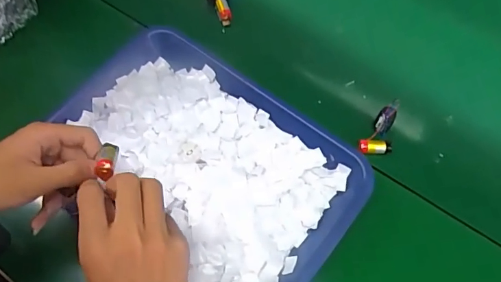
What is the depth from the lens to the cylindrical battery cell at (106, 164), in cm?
34.7
